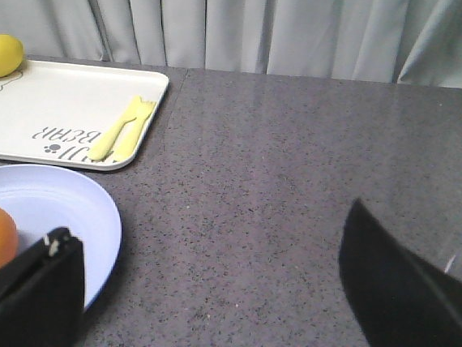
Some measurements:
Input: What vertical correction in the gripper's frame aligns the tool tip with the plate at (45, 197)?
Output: Down by 13.0 cm.
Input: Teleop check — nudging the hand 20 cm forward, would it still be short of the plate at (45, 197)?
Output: Yes.
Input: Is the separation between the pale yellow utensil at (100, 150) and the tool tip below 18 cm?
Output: No.
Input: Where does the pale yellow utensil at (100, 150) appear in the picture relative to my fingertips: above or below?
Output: Above.
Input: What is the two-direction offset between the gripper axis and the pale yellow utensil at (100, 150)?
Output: Left by 13.1 cm, then down by 11.2 cm.
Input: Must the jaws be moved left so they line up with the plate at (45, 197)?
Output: Yes.
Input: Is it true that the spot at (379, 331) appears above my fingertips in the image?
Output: No.
